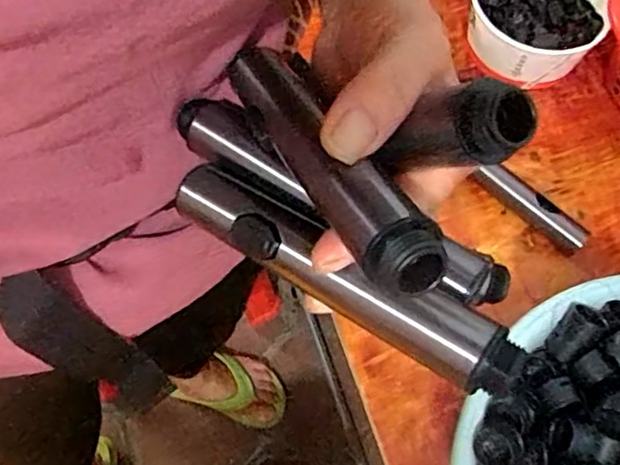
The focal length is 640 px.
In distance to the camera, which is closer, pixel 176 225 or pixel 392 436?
pixel 176 225

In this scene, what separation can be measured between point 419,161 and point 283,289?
103.0cm

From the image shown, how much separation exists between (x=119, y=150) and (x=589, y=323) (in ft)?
1.030

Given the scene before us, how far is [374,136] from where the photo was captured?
0.212 m

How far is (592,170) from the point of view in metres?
0.588

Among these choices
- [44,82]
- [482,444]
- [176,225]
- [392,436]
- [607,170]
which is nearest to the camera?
[44,82]

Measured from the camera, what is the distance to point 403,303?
231 millimetres

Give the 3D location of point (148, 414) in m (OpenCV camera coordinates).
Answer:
(-0.282, 0.318, 1.121)

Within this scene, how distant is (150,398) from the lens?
3.710 feet

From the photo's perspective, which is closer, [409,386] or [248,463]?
[409,386]

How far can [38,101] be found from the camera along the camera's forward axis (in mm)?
199

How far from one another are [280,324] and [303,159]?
0.986 metres

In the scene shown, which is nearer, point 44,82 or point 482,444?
point 44,82

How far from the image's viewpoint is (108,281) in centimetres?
32.1

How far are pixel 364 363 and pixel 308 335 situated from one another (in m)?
0.683

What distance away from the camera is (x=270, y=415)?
3.597 feet

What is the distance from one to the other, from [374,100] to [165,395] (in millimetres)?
1019

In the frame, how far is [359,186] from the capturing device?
21.0cm

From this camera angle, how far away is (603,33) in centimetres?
57.7

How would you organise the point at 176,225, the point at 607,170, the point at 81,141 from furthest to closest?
the point at 607,170, the point at 176,225, the point at 81,141

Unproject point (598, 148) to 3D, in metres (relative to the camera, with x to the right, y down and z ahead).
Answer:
(0.269, -0.079, 0.600)

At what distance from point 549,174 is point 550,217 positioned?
6.5cm

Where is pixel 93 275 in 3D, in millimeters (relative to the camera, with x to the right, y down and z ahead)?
(-107, 21, 316)
